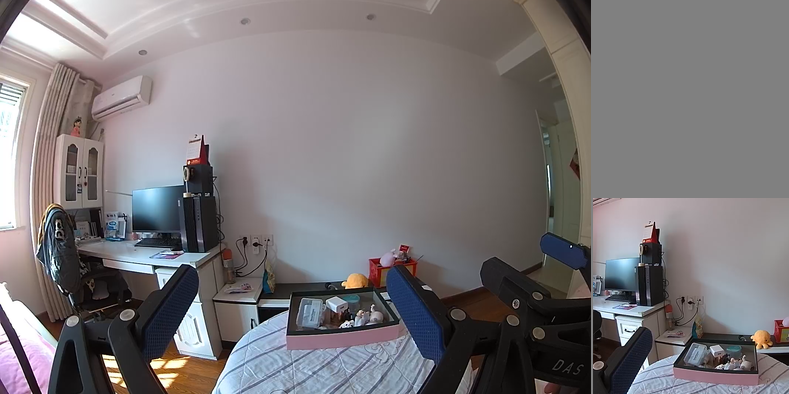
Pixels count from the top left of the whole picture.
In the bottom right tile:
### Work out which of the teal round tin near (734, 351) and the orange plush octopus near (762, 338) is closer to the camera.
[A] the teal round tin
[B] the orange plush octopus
A

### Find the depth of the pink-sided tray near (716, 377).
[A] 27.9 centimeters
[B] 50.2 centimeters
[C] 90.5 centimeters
B

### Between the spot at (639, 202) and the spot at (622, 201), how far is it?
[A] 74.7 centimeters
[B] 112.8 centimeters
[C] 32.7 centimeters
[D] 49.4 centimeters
C

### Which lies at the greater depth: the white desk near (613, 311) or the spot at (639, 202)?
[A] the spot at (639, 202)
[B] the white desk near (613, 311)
A

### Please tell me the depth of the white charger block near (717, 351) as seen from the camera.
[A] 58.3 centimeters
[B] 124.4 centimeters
A

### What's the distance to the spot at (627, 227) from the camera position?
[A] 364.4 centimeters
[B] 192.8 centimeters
B

